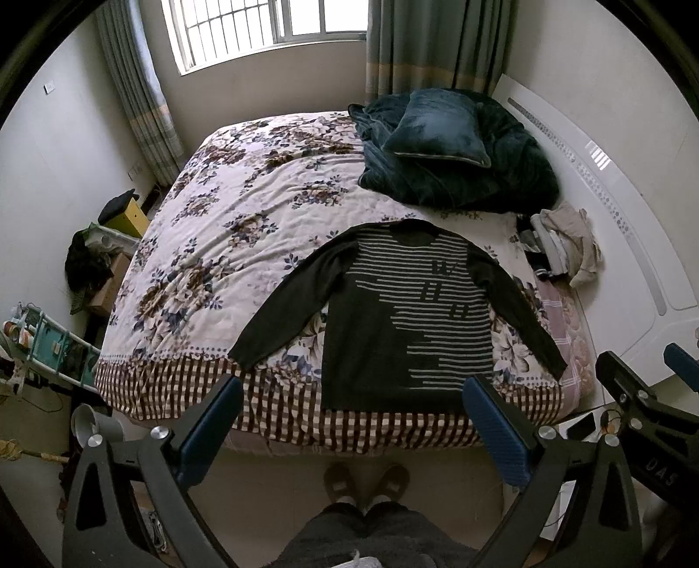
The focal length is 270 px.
<question>What depth would a depth sensor at the camera report for the spot at (x=164, y=403)? Roughly is fine. Write numbers in words.</question>
<answer>fifty-nine centimetres</answer>
<question>How far into the scene is the spot at (x=265, y=160), counting from the camera? Roughly is fine. Write numbers in words.</question>
<answer>one hundred nine centimetres</answer>
<question>I need to know which is nearer the camera, the spot at (x=188, y=179) or the spot at (x=503, y=368).</question>
<answer>the spot at (x=503, y=368)</answer>
<question>Is the spot at (x=401, y=446) or is the spot at (x=256, y=105) the farther one from the camera?</question>
<answer>the spot at (x=256, y=105)</answer>
<question>How far off is the spot at (x=407, y=247) from whoever took this picture? Roughly is fine. Write numbers in words.</question>
<answer>eighty-four centimetres</answer>
